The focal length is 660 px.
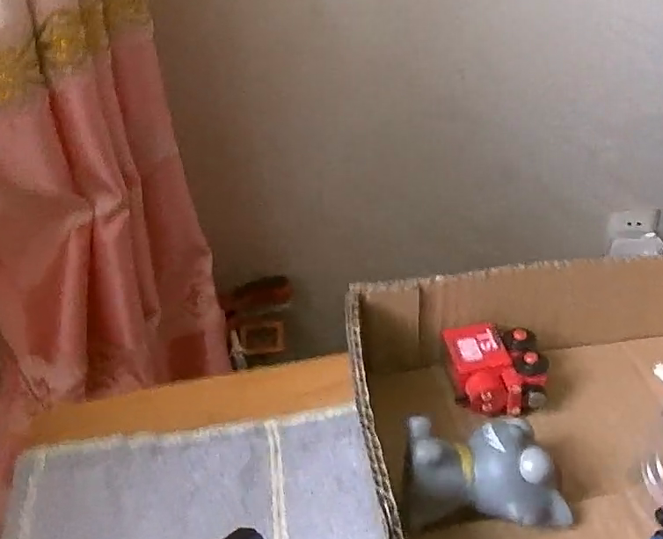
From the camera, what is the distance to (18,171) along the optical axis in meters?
0.515

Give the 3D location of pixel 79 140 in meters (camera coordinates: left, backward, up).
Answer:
(0.214, -0.520, 0.113)

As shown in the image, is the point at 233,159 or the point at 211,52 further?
the point at 233,159

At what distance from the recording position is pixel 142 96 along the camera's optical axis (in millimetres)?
616

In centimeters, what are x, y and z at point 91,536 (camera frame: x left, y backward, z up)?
(13.0, -30.4, -13.0)

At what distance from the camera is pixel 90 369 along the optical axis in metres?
0.618

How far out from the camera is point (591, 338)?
378 mm

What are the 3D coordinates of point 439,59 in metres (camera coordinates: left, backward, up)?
(-0.129, -0.816, 0.275)

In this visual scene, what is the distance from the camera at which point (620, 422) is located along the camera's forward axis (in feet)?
1.063

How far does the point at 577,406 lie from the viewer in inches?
13.29

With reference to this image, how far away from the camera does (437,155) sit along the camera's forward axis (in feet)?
2.907

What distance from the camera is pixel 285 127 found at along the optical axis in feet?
2.816

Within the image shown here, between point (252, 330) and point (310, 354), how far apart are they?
0.162 meters

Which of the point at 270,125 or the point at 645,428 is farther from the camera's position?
the point at 270,125

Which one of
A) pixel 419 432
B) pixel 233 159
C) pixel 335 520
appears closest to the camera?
pixel 419 432

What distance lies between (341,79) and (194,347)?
1.244 ft

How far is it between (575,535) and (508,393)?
0.280 ft

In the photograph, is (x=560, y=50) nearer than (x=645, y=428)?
No

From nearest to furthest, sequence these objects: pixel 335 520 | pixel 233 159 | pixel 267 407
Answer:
pixel 335 520
pixel 267 407
pixel 233 159

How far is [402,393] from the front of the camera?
1.169ft

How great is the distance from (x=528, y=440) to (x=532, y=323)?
11.4 centimetres

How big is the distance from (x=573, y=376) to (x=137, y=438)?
10.07 inches

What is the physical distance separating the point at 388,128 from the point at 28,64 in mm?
512
